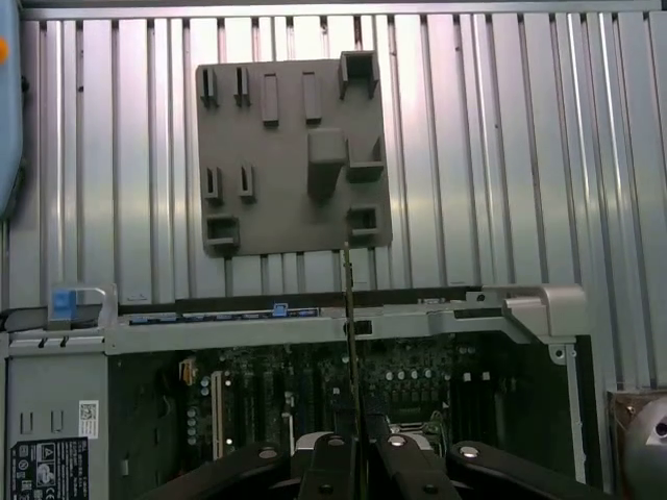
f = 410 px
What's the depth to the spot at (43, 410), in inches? 10.8in
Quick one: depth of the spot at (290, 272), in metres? 0.455m
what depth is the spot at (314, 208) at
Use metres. 0.455m
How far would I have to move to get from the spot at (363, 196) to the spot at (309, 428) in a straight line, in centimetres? 25.4cm
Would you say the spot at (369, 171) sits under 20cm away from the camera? no
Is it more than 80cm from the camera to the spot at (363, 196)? no
